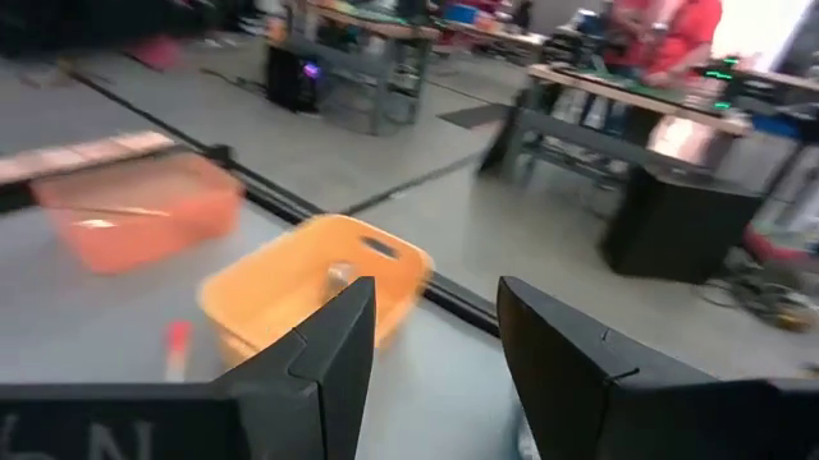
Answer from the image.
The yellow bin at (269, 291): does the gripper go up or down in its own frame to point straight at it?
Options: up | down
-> down
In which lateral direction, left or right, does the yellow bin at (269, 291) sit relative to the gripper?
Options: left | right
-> left
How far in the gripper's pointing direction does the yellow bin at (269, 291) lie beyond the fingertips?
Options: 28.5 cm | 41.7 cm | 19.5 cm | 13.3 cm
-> 28.5 cm
